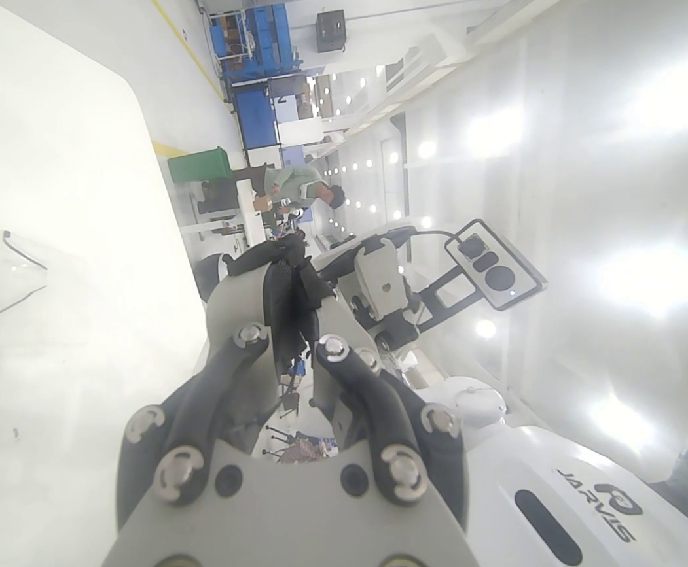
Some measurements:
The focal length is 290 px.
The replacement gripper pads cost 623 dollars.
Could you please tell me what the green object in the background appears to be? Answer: It appears to be a green bin or box.
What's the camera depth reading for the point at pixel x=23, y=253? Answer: Approximately 0.8 ft
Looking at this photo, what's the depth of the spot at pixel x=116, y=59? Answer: Approximately 5.6 ft
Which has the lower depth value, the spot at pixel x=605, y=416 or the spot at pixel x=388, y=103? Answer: The spot at pixel x=605, y=416
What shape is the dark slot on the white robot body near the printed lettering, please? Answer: An elongated oval with rounded ends.
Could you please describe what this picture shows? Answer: A robot gripper is seen up close beside a white surface in a brightly lit indoor workspace, with a person, bins and other equipment in the background.
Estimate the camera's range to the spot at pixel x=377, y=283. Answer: Approximately 0.5 ft
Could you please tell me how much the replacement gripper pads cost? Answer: The replacement gripper pads cost 623 dollars.
